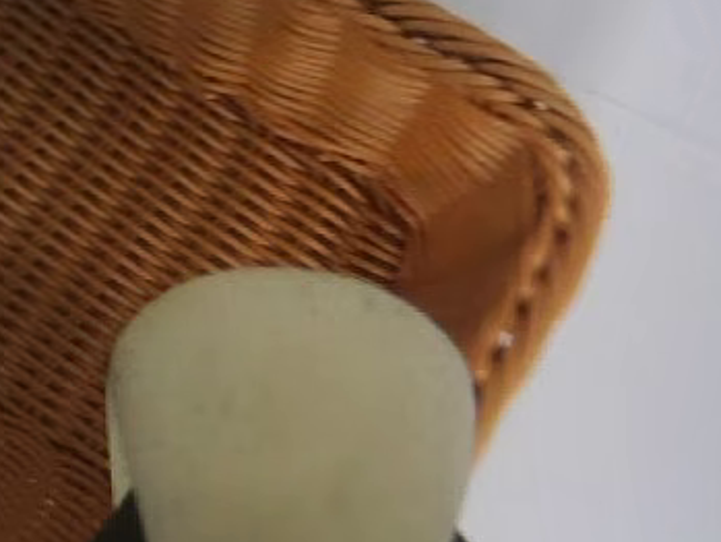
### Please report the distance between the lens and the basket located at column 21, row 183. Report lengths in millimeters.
Approximately 313 mm.

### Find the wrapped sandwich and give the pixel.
I can't spot any wrapped sandwich.

